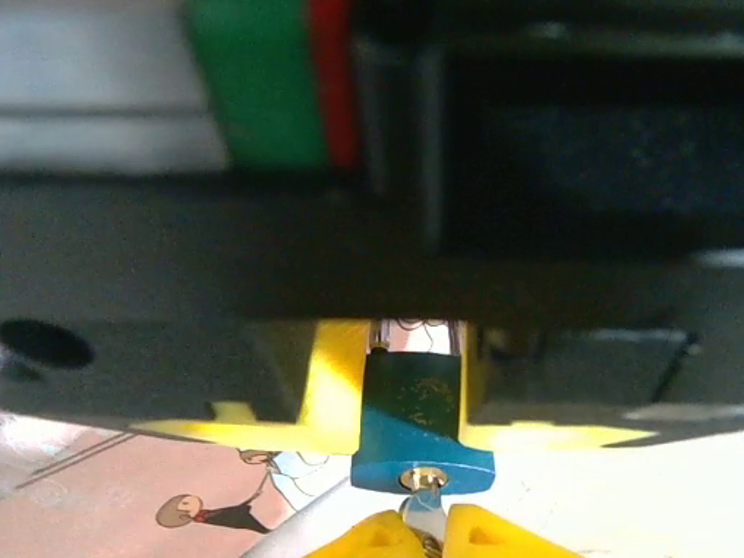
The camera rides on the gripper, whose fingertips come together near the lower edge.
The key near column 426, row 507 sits 1 centimetre from the gripper's fingertips.
